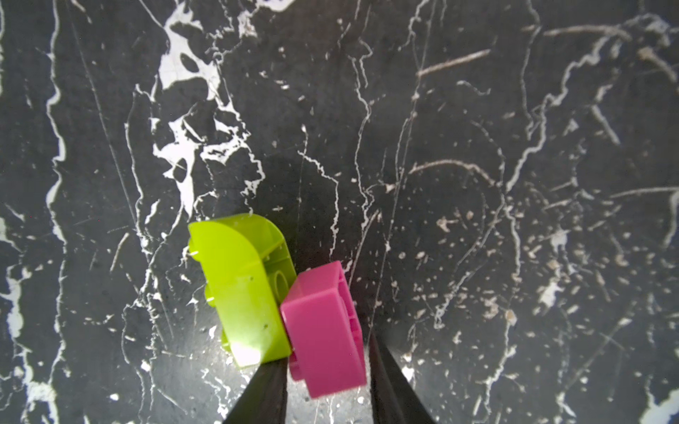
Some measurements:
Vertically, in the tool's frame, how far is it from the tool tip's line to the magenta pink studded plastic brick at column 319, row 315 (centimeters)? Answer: 3.2 up
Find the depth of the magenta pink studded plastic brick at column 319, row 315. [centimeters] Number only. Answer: 7.0
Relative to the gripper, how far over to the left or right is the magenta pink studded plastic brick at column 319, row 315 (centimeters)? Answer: 0.4 left
